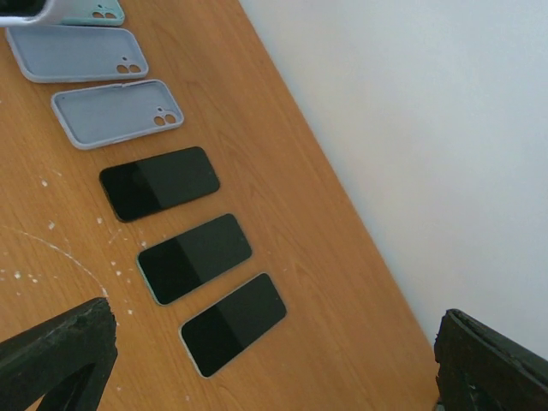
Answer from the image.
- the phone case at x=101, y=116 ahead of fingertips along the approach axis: 34.9 centimetres
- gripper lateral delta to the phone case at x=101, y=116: left: 22.3 centimetres
